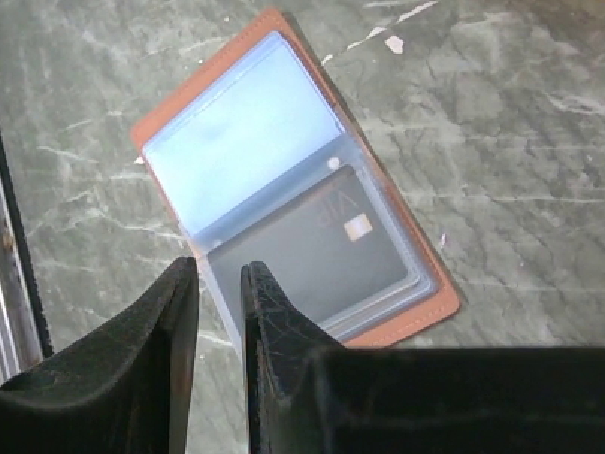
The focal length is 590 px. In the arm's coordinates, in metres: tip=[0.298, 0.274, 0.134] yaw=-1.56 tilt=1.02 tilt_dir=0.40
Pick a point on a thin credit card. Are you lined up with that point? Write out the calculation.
Thin credit card: at (327, 248)
Going straight down, the gripper lands at: (374, 245)
Gap right in the picture: about -0.021 m
Gap up in the picture: about -0.003 m
Picture right, in the arm's axes = (cos(yaw), sin(yaw)) = (cos(-1.56), sin(-1.56)) = (0.011, -1.000)
Picture up, in the arm's axes = (-sin(yaw), cos(yaw)) = (1.000, 0.011)
Move = gap right * picture right + gap up * picture up = -0.021 * (0.011, -1.000) + (-0.003) * (1.000, 0.011) = (-0.003, 0.021) m
Target = tip + move = (0.298, 0.274) + (-0.003, 0.021) = (0.295, 0.295) m
Distance to move = sqrt((-0.003)^2 + 0.021^2) = 0.021 m
Lined up (within 0.02 m)? 0.021 >= 0.02, so no
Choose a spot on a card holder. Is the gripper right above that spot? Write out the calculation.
Card holder: at (268, 176)
Going straight down, the gripper lands at: (374, 245)
Gap right in the picture: about -0.052 m
Gap up in the picture: about 0.030 m
Picture right, in the arm's axes = (cos(yaw), sin(yaw)) = (cos(-1.56), sin(-1.56)) = (0.011, -1.000)
Picture up, in the arm's axes = (-sin(yaw), cos(yaw)) = (1.000, 0.011)
Move = gap right * picture right + gap up * picture up = -0.052 * (0.011, -1.000) + 0.030 * (1.000, 0.011) = (0.029, 0.052) m
Target = tip + move = (0.298, 0.274) + (0.029, 0.052) = (0.327, 0.326) m
Distance to move = sqrt(0.029^2 + 0.052^2) = 0.060 m
Lined up (within 0.02 m)? 0.060 >= 0.02, so no
